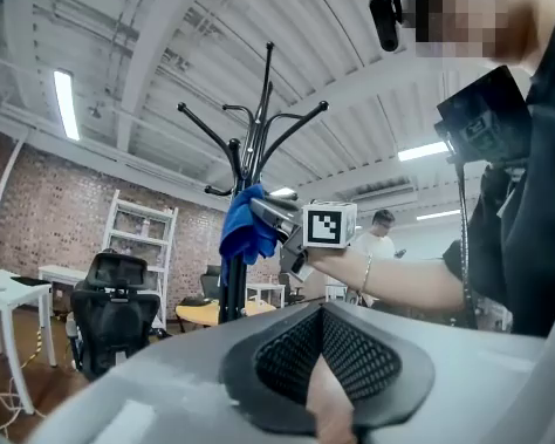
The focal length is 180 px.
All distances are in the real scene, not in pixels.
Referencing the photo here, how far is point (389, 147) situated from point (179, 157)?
3.741 m

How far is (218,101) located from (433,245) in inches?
221.71

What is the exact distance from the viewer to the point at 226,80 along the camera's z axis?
5.298 ft

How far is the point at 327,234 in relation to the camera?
255mm

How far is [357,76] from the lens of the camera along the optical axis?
1.256 meters

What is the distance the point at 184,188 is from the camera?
3559mm

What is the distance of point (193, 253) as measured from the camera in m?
3.585

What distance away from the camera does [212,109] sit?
2039 mm

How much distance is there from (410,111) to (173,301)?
15.972ft

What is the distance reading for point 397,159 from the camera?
2.351m

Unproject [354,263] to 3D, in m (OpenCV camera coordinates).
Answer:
(0.123, 0.069, 0.267)

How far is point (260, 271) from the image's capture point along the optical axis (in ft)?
15.310

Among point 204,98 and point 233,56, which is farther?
point 204,98

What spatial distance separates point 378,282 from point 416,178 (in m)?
3.926

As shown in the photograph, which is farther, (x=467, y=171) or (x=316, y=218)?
(x=467, y=171)

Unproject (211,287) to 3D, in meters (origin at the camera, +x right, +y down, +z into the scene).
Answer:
(-1.073, 1.039, 2.764)

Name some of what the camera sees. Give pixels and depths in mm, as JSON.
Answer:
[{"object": "rack", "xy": [240, 261], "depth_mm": 349}, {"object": "cloth", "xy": [240, 227], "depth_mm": 345}]

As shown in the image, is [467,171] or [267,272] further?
[267,272]
